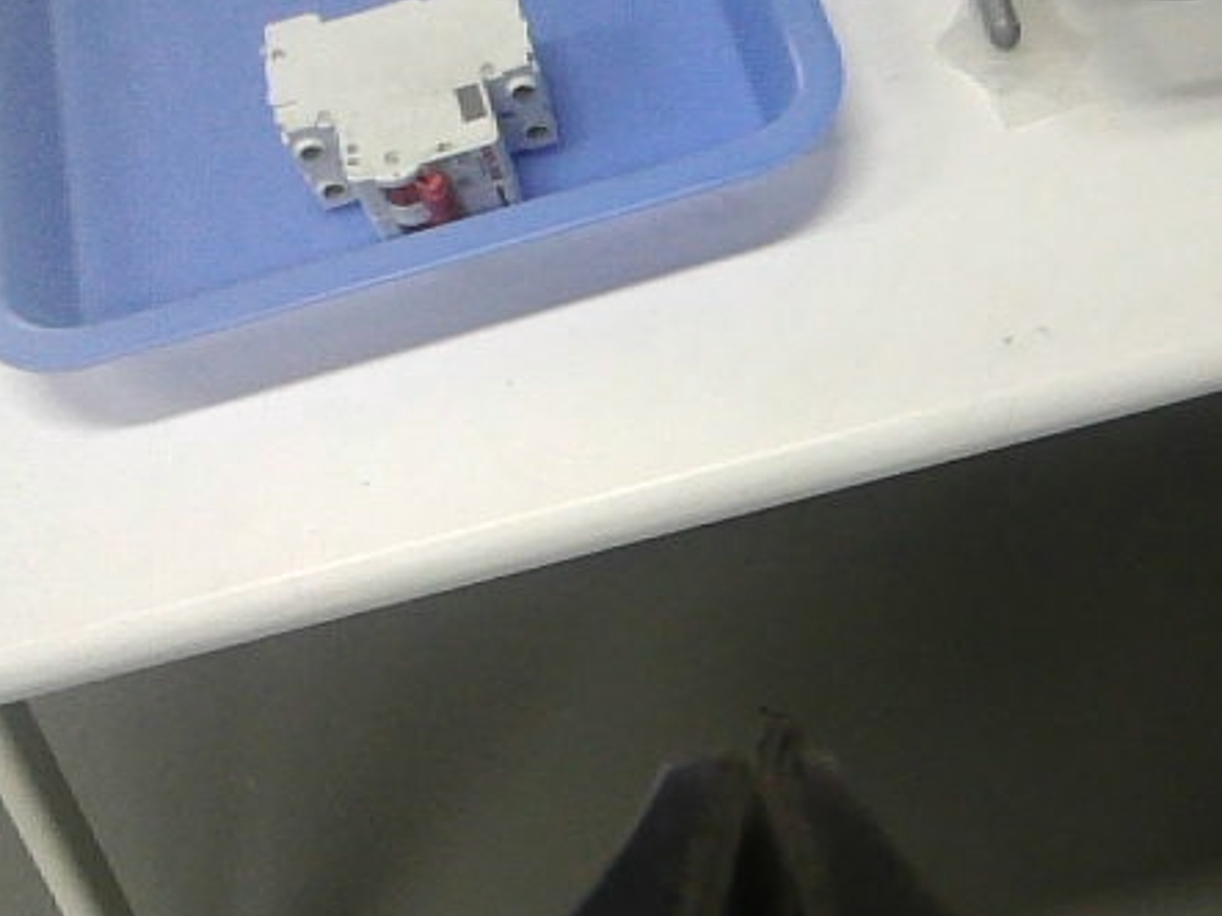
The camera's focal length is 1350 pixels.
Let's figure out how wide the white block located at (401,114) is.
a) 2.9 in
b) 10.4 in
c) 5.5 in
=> a) 2.9 in
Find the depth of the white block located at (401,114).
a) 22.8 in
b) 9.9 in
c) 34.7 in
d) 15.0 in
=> d) 15.0 in
